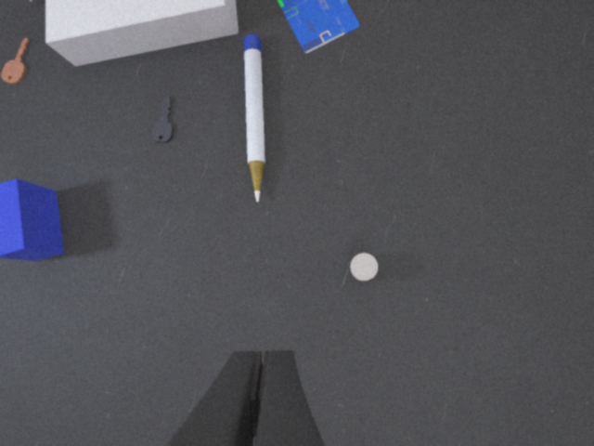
Guess how far the box at pixel (133, 26) is from the lens. I need it in centimeters. Just the number.
33.9
Give me the range from the camera to the key at pixel (16, 66). I need it in centimeters. Just the number.
39.1
How much distance separates the camera from the marker at pixel (254, 110), in centimeters? Just the number.
33.4
Distance of the cylinder at pixel (364, 267) from the lens, in centimeters? Just the number.
29.1
